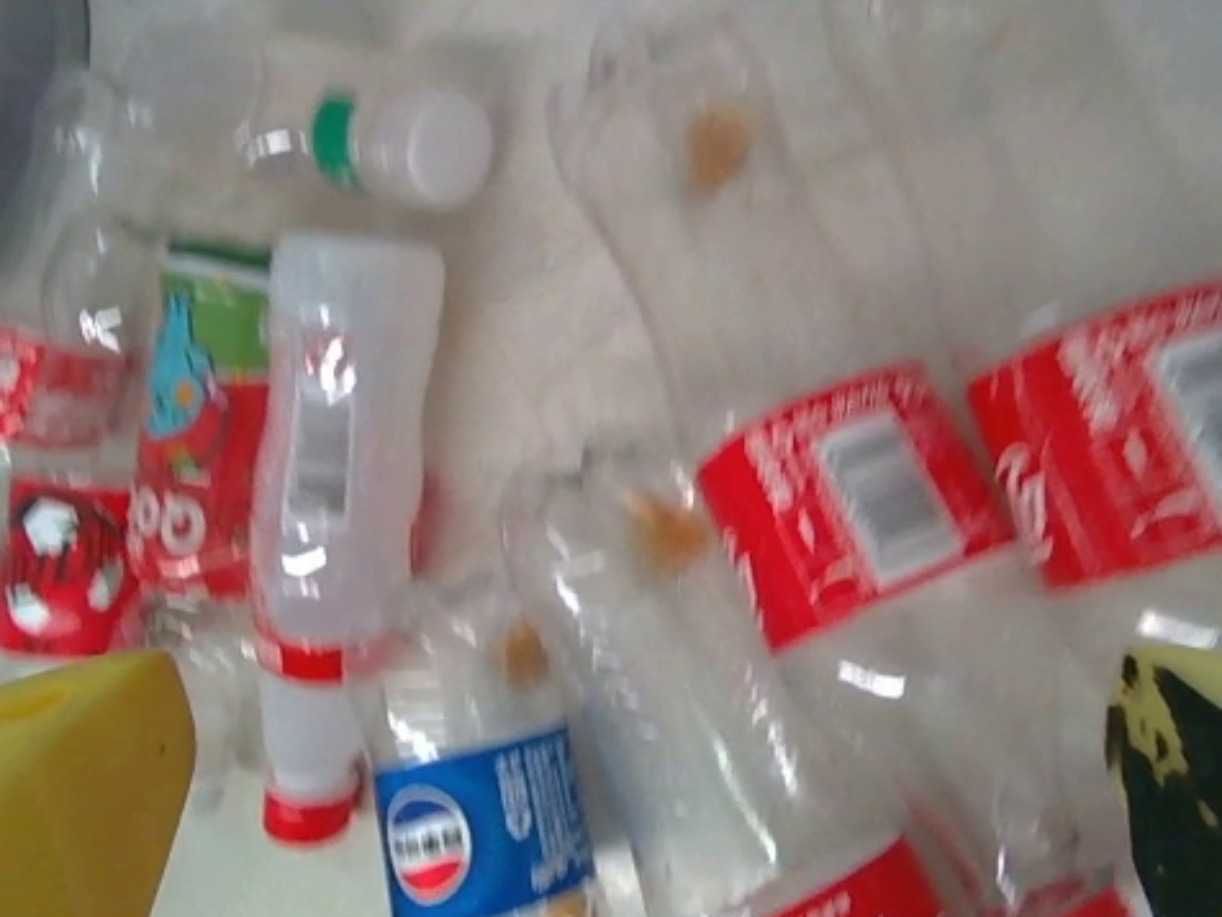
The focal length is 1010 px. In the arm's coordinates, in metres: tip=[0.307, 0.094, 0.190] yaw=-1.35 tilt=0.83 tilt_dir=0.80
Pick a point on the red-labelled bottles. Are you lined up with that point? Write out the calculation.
Red-labelled bottles: at (848, 473)
Where the gripper would land if it went straight down: (985, 604)
Error right in the picture ~ -0.023 m
Error up in the picture ~ 0.027 m
Picture right, in the arm's axes = (cos(yaw), sin(yaw)) = (cos(-1.35), sin(-1.35)) = (0.219, -0.976)
Picture up, in the arm's axes = (-sin(yaw), cos(yaw)) = (0.976, 0.219)
Move = error right * picture right + error up * picture up = -0.023 * (0.219, -0.976) + 0.027 * (0.976, 0.219) = (0.021, 0.028) m
Target = tip + move = (0.307, 0.094) + (0.021, 0.028) = (0.328, 0.122) m
Distance to move = sqrt(0.021**2 + 0.028**2) = 0.035 m
Lined up (within 0.02 m)? 0.035 >= 0.02, so no
